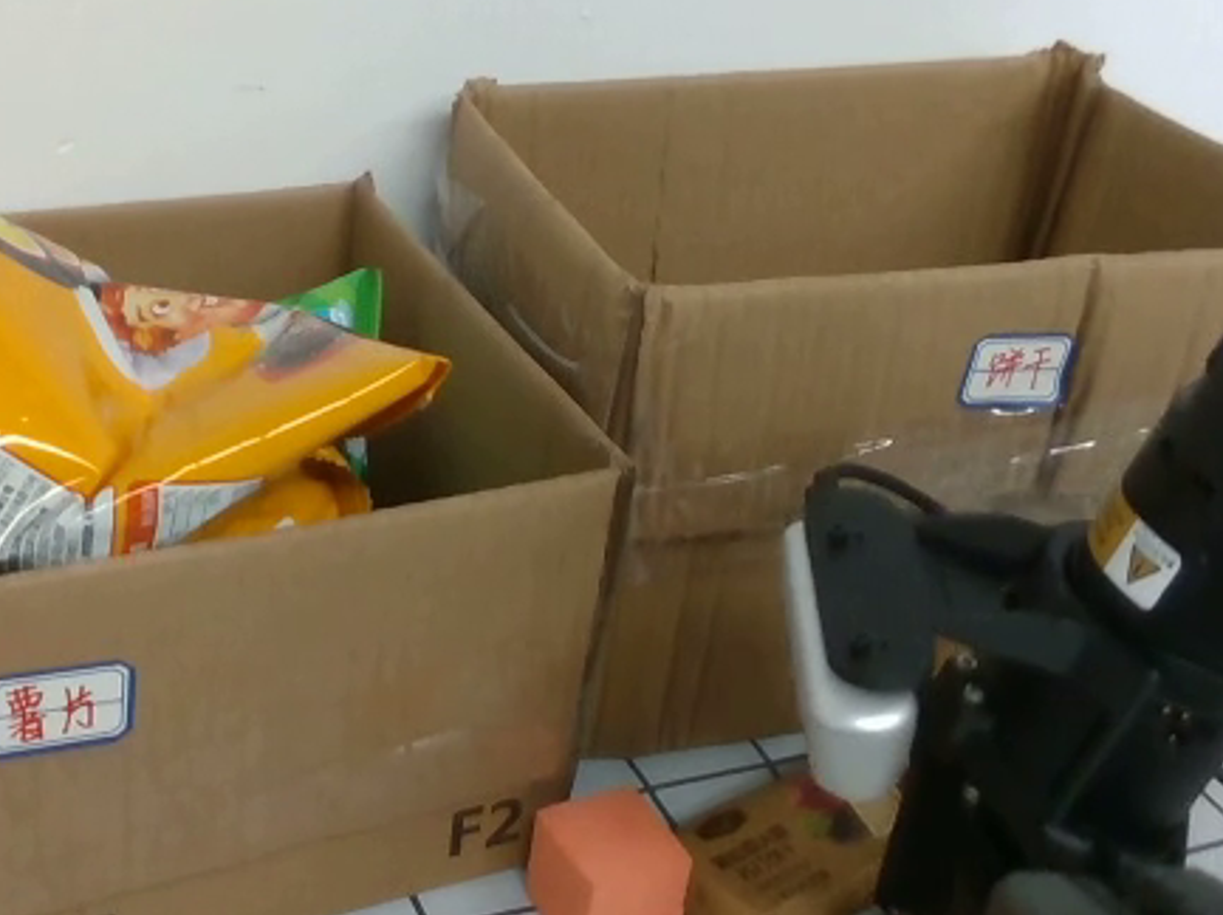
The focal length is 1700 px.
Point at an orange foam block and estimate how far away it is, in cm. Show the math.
Position in the image: (605, 868)
Edge pixels: (534, 897), (686, 852)
Size in pixels = sqrt((686 - 534)**2 + (897 - 852)**2) = 159 px
True size ~ 5.0 cm
Distance = focal length * true size / size in pixels = 1700 * 5.0 / 159 = 53.5 cm
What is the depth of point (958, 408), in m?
0.542
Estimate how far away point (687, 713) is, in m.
0.601
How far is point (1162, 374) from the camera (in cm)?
55.5
